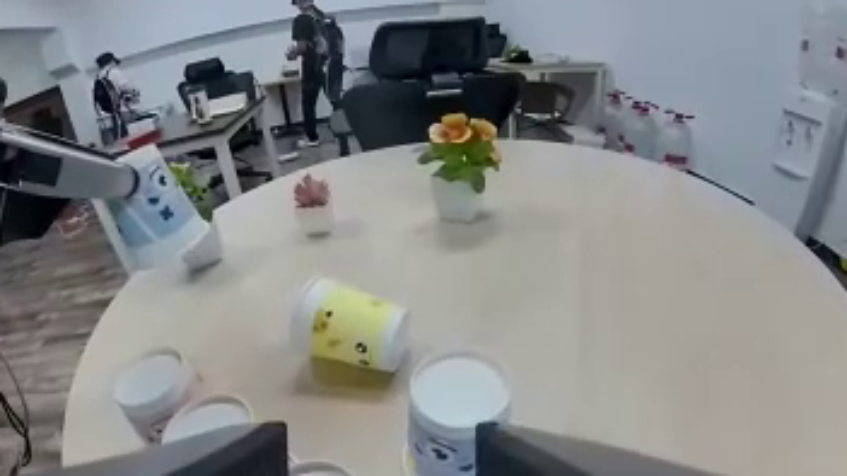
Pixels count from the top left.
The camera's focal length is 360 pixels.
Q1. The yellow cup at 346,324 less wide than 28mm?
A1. no

